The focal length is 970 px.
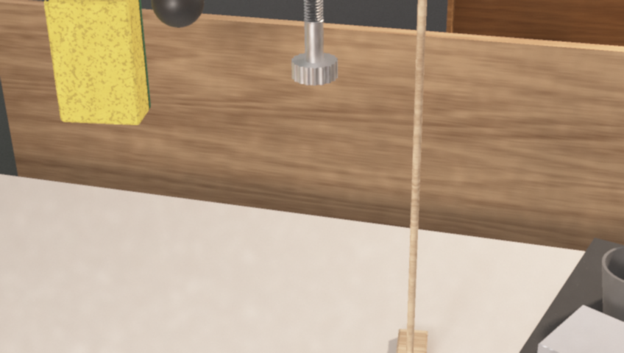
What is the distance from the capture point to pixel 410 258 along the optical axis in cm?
86.2

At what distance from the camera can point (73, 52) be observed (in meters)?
0.817

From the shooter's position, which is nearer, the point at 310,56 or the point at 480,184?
the point at 310,56

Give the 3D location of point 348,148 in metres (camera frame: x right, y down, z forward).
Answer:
(0.054, -0.041, 1.431)

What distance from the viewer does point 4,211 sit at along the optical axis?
1.257m

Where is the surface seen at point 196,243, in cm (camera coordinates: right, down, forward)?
(-14.0, 8.2, 117.7)

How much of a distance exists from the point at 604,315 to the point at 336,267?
0.328m

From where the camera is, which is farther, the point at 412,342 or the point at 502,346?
the point at 502,346

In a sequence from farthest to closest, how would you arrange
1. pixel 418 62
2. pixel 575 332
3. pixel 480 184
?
pixel 480 184 > pixel 575 332 > pixel 418 62

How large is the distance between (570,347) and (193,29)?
0.774 metres

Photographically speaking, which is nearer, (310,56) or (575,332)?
(310,56)

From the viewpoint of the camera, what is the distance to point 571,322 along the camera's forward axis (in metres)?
0.900

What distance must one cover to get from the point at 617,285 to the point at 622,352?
0.329 ft

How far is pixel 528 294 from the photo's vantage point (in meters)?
1.069

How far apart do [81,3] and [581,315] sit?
20.97 inches

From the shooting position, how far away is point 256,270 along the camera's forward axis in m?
1.122

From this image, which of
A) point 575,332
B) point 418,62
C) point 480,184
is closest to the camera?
point 418,62

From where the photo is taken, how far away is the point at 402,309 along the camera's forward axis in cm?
104.7

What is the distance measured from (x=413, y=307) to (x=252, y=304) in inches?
9.34

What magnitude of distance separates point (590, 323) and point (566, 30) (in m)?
1.146

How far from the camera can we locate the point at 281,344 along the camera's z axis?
99.8 centimetres

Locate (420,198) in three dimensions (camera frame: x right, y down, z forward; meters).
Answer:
(0.161, 0.032, 1.434)

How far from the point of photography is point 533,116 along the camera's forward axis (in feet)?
4.349
